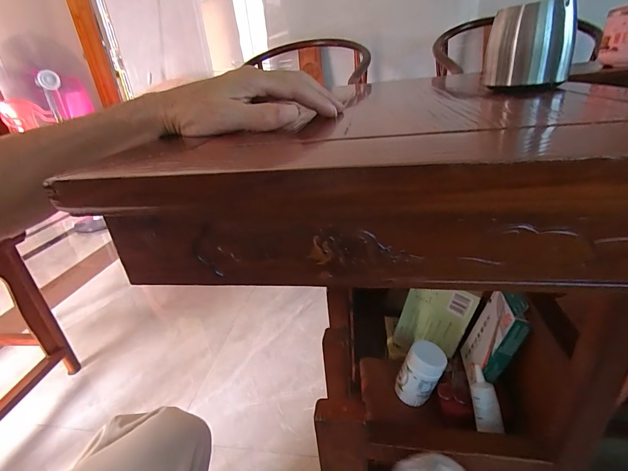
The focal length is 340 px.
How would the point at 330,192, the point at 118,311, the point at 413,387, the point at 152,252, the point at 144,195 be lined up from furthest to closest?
the point at 118,311 > the point at 413,387 > the point at 152,252 > the point at 144,195 > the point at 330,192

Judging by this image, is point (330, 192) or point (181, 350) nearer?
point (330, 192)

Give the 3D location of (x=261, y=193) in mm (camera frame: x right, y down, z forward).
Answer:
(-31, -24, 201)

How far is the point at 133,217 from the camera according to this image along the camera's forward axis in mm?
233

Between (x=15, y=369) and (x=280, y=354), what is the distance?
87.1 centimetres

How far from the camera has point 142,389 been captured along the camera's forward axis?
101.1 cm

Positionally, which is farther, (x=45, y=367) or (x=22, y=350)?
(x=22, y=350)

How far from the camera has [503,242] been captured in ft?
0.668

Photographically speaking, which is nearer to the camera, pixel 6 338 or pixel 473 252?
pixel 473 252

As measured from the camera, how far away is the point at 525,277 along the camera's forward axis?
0.691ft

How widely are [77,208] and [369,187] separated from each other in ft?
0.635

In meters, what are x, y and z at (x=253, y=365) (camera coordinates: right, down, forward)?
(-0.174, 0.374, 0.991)

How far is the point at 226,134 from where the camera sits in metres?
0.315

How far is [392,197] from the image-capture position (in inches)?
7.46

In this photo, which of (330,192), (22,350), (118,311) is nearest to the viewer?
(330,192)

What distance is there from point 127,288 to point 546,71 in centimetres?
151.8

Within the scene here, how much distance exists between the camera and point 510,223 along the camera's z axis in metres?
0.197

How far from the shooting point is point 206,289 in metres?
1.210

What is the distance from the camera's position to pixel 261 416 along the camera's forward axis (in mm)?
847

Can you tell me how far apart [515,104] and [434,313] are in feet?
1.031

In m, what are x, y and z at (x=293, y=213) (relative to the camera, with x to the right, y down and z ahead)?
(-0.012, -0.013, 0.211)

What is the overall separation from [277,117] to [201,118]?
0.071 meters

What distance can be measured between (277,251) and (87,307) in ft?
4.659
